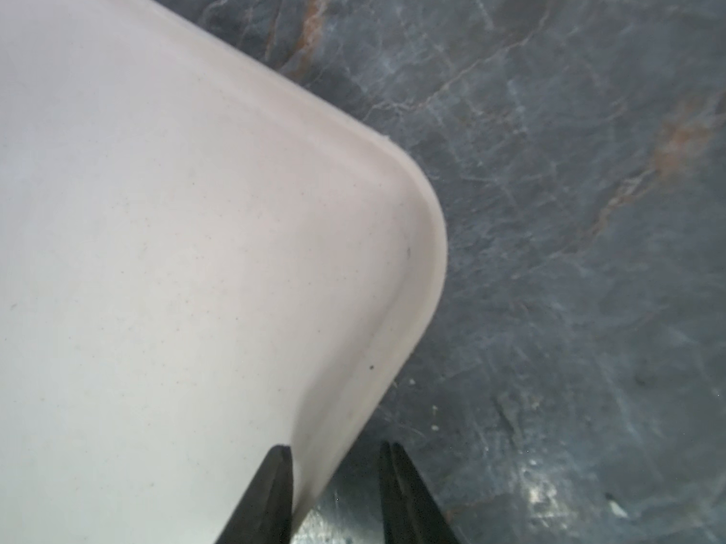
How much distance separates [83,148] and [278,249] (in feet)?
0.28

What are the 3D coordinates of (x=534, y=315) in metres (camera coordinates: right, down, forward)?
(0.048, 0.012, 0.097)

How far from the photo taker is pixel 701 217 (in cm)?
9.3

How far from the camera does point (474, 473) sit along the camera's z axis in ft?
0.32

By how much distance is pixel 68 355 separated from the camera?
11.0 cm

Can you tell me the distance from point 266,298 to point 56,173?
0.316 ft

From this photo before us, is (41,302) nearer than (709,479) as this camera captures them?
No

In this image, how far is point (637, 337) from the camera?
0.09 meters

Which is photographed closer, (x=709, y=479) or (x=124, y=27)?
(x=709, y=479)

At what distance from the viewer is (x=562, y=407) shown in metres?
0.09

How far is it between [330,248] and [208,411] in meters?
0.07

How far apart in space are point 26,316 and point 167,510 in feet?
0.29

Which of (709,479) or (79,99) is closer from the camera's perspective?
(709,479)

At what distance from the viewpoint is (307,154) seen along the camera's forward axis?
10.7cm

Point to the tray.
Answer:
[428,250]

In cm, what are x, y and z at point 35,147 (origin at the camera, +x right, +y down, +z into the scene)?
(-12.7, -4.5, 11.5)

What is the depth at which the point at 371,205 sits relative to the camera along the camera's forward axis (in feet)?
0.34

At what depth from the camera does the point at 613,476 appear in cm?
9.2
